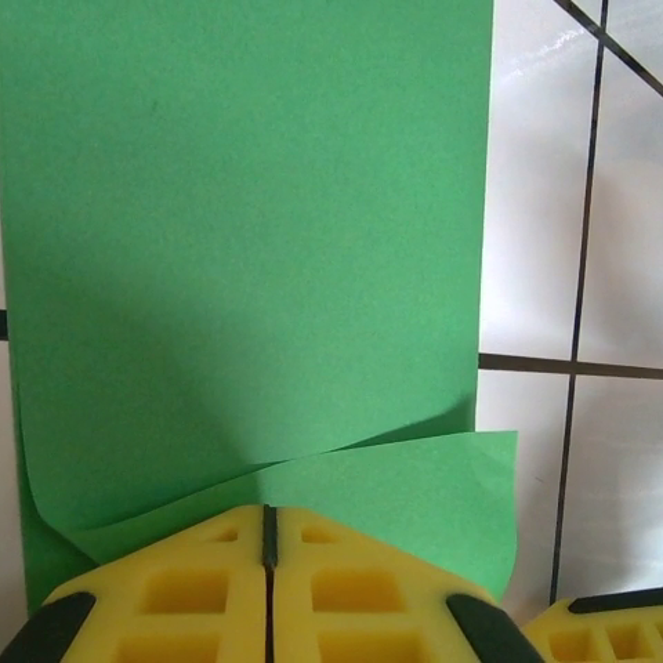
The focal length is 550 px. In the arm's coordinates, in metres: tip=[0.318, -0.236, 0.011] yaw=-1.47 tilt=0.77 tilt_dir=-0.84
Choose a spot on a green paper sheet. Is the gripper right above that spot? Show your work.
Green paper sheet: pixel (242, 180)
Where the gripper would land: (259, 528)
Error right in the image ≈ -0.004 m
Error up in the image ≈ 0.060 m
Image right, in the arm's axes = (cos(yaw), sin(yaw)) = (cos(-1.47), sin(-1.47)) = (0.101, -0.995)
Image up, in the arm's axes = (-sin(yaw), cos(yaw)) = (0.995, 0.101)
Move = error right × image right + error up × image up = -0.004 × (0.101, -0.995) + 0.060 × (0.995, 0.101) = (0.059, 0.010) m
Target = tip + move = (0.318, -0.236) + (0.059, 0.010) = (0.377, -0.226) m
Distance to move = √(0.059² + 0.010²) = 0.060 m
Lined up (within 0.02 m)? 0.060 ≥ 0.02, so no
